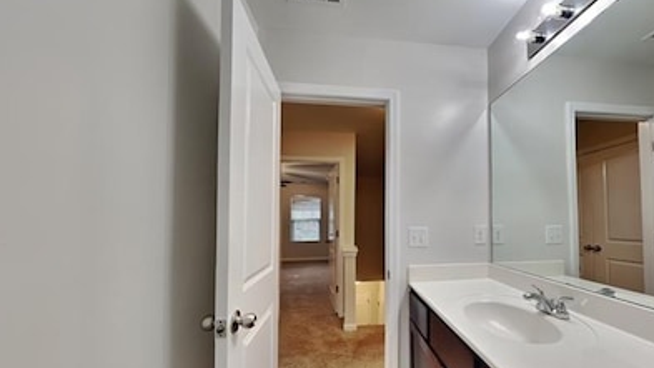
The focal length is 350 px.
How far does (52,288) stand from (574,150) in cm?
179

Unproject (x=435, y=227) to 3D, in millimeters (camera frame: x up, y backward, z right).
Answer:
(-266, -1965, 657)

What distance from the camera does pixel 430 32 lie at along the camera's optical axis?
6.57 feet

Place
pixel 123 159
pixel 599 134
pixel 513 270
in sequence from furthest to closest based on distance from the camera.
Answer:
pixel 513 270
pixel 599 134
pixel 123 159

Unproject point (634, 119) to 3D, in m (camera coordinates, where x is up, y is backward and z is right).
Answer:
(0.23, -1.11, 1.10)

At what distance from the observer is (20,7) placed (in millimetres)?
666

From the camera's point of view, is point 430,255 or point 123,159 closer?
point 123,159

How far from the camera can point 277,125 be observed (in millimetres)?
1881

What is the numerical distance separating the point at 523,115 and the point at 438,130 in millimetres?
471

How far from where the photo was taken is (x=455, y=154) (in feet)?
6.65

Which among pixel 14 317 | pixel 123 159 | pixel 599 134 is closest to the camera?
pixel 14 317

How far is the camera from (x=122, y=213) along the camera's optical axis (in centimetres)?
88

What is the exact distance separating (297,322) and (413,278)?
2.42 metres

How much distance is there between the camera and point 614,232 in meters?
1.16

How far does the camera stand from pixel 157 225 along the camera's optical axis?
3.41ft

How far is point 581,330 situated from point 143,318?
1344 millimetres

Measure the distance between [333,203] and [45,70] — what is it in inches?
148

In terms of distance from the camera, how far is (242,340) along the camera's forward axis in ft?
3.96

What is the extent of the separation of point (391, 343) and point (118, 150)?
165 centimetres

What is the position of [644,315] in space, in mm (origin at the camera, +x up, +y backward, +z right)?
(-401, -884, 974)

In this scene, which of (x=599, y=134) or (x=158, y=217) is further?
(x=599, y=134)

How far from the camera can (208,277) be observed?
1.40 m
